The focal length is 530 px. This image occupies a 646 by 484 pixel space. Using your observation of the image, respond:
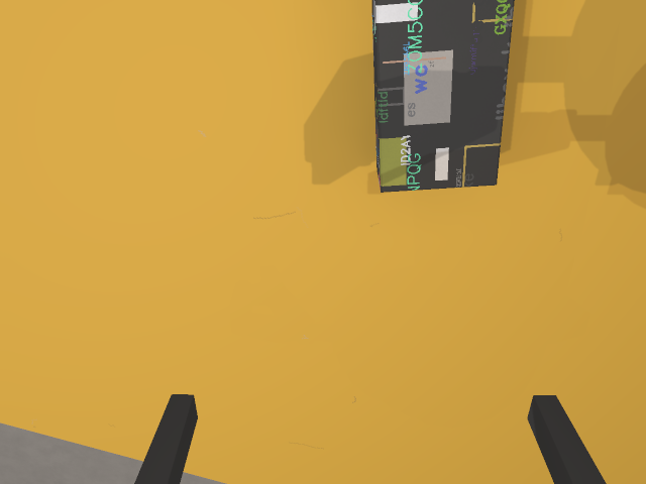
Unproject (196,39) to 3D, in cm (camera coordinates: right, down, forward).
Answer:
(-5.2, -8.4, 21.9)

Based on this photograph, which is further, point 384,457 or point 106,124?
point 384,457

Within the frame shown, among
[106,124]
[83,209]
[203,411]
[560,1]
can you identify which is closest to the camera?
[560,1]

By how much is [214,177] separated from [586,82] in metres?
0.170

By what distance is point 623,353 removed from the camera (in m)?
0.302

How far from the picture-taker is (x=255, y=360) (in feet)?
1.019

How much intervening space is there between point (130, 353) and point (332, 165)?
0.547 feet

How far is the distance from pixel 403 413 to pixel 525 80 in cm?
20.9

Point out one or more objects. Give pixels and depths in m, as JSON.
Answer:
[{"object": "box", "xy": [439, 91], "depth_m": 0.202}]

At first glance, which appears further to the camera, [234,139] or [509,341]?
[509,341]

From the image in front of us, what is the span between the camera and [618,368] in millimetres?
308

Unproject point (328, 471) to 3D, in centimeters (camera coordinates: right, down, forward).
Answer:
(0.4, 15.7, 36.2)

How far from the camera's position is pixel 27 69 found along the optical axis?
0.226 m

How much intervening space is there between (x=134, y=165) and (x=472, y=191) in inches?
6.30

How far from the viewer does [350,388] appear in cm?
32.1

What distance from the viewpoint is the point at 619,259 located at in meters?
0.270

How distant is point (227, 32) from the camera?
217mm

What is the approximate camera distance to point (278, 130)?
0.238m
